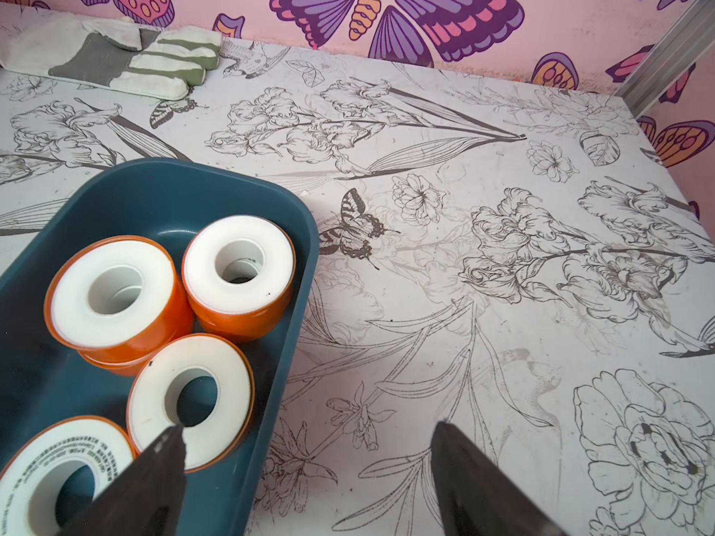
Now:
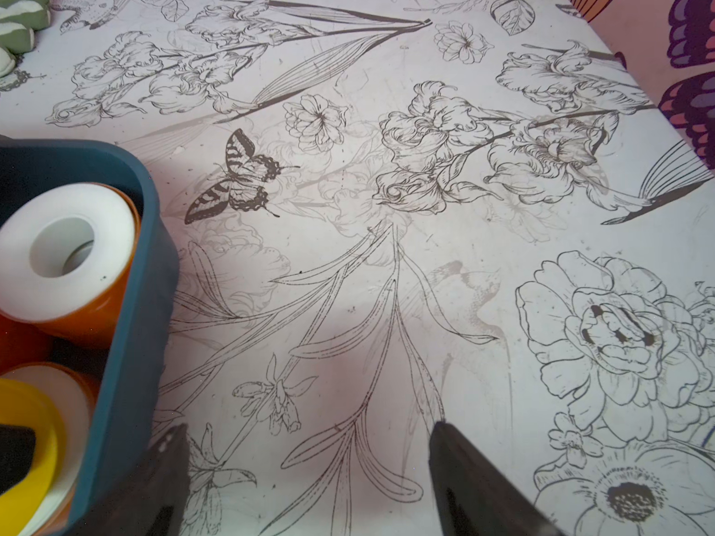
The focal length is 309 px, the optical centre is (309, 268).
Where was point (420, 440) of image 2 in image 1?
hidden
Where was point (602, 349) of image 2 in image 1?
[647, 464]
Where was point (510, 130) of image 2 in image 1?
[585, 249]
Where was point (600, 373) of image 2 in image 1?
[642, 484]
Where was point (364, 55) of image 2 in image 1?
[464, 152]
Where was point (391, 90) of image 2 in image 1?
[484, 188]
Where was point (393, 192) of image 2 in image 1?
[476, 275]
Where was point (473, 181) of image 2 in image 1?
[547, 284]
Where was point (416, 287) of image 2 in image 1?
[487, 361]
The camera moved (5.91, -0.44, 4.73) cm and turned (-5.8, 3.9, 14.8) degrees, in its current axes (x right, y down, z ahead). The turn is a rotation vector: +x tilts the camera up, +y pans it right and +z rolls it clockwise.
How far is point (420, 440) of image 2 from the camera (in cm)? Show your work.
In image 1: hidden, so can't triangulate
Estimated depth ≈ 16.4 cm
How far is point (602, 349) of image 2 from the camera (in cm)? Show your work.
In image 1: (647, 464)
Lens distortion: small, but non-square pixels can throw off triangulation
Estimated depth ≈ 18.3 cm
